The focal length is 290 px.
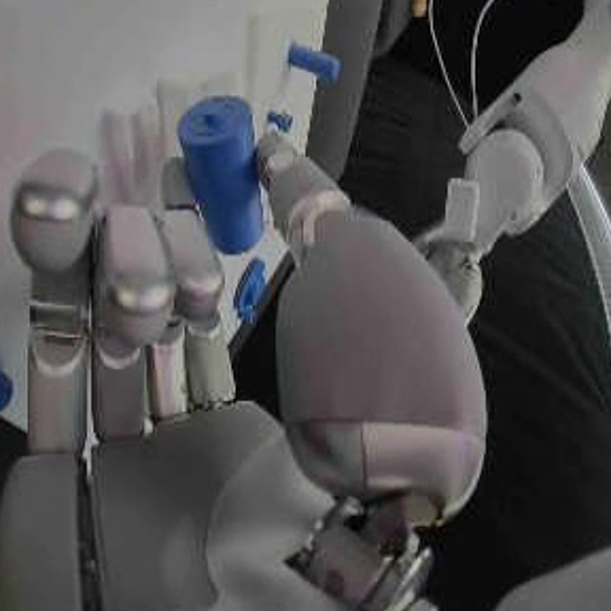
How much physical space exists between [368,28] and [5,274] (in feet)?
2.00

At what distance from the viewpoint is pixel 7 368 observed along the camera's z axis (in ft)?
0.29

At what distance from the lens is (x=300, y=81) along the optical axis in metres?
0.25

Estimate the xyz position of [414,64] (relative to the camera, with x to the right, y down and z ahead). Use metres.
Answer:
(1.114, -1.688, 2.220)

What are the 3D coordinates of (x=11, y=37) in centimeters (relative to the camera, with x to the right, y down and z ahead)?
(-8.9, -6.6, 3.9)

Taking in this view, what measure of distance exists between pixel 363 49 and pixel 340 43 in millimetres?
180

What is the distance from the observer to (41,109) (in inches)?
2.43

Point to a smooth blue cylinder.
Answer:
(223, 172)

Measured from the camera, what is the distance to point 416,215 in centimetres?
144.6

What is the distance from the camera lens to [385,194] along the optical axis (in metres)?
1.46

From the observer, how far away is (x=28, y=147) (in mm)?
64

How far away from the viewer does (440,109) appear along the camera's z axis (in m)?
2.03

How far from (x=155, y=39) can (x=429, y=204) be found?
5.371ft

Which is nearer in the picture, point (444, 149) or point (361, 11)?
point (361, 11)

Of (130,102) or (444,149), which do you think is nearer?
(130,102)

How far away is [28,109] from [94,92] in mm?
29

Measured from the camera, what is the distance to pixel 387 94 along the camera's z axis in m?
1.95

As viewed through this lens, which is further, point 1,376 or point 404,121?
point 404,121
